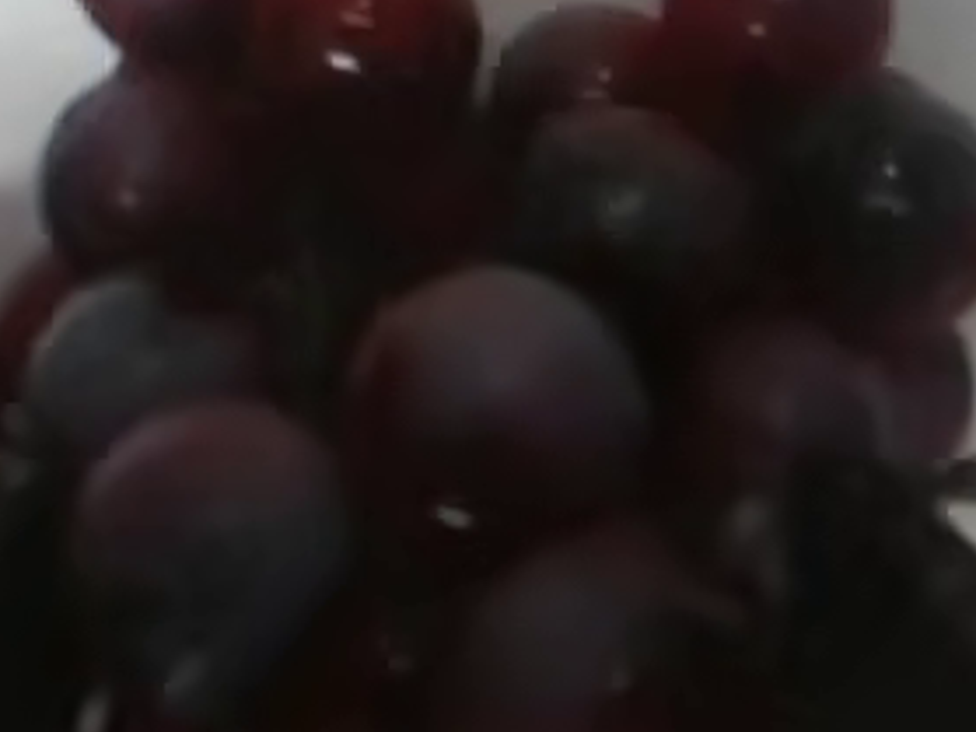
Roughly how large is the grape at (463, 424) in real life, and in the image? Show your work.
Physical size: about 2.0 cm
Edge pixels: (353, 478), (620, 349)
Size in pixels = sqrt((620 - 353)^2 + (478 - 349)^2) = 297 px
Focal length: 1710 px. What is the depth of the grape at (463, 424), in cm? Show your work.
Distance = focal length * physical size / size in pixels = 1710 * 2.0 / 297 = 11.5 cm
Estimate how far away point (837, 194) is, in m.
0.129
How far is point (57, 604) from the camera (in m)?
0.105
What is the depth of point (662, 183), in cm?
12.4
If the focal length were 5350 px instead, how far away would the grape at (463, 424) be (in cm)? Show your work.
Distance = focal length * physical size / size in pixels = 5350 * 2.0 / 297 = 36.0 cm
